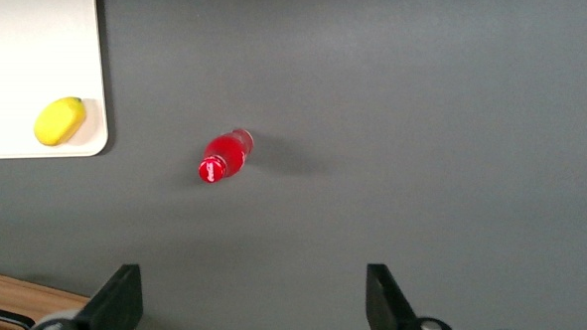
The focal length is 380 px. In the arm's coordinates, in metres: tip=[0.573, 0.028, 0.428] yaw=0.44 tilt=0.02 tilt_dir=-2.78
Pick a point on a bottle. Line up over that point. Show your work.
Bottle: pixel (225, 154)
Where the gripper would land: (276, 138)
Offset right in the image: about -0.055 m
Offset up in the image: about 0.000 m
Image right, in the arm's axes = (cos(yaw), sin(yaw)) = (cos(0.44), sin(0.44)) = (0.905, 0.426)
Image up, in the arm's axes = (-sin(yaw), cos(yaw)) = (-0.426, 0.905)
Move = offset right * image right + offset up * image up = -0.055 * (0.905, 0.426) + 0.000 * (-0.426, 0.905) = (-0.050, -0.023) m
New position = tip + move = (0.573, 0.028) + (-0.050, -0.023) = (0.523, 0.005) m
Length of the move = sqrt((-0.050)^2 + (-0.023)^2) = 0.055 m
Lined up to begin with (within 0.02 m)? 0.055 >= 0.02, so no
